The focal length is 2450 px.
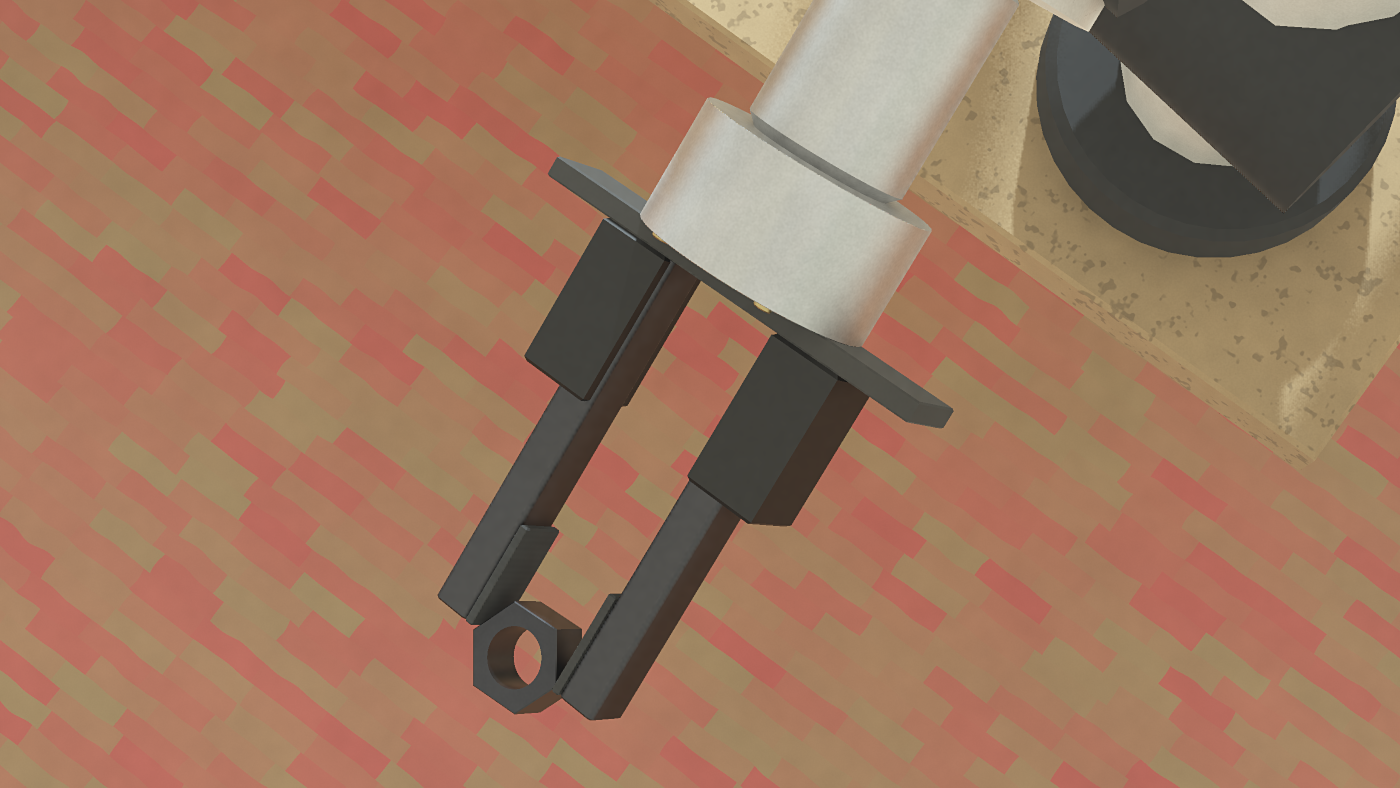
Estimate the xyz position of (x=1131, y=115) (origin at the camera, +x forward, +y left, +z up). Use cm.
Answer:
(95.2, -16.8, 10.8)

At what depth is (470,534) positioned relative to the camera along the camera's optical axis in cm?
174.1

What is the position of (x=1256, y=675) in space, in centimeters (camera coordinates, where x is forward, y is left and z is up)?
(172.2, -39.1, -19.8)

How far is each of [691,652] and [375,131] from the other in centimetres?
44.5

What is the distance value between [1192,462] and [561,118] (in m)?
0.520

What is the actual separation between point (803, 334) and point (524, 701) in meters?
0.124

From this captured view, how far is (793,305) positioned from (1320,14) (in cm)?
30.4

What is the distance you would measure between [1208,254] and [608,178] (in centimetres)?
38.6

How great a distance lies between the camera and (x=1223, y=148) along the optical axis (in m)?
0.870

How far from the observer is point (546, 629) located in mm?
640

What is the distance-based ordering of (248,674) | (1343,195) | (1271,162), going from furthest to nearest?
(248,674), (1343,195), (1271,162)

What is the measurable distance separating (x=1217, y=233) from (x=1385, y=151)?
3.67 inches

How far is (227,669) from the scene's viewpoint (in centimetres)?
172.4

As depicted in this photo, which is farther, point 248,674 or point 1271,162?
point 248,674

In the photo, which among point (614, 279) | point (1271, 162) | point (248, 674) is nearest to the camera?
point (614, 279)

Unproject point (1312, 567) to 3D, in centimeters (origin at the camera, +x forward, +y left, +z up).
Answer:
(173.5, -43.4, -12.3)

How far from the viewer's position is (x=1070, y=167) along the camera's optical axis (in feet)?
3.163

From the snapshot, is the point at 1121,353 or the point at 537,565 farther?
the point at 1121,353

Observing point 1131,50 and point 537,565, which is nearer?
point 537,565

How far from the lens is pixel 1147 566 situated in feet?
5.695

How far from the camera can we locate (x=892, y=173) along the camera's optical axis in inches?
23.85

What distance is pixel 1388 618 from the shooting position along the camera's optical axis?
1729 millimetres

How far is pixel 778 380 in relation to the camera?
609mm
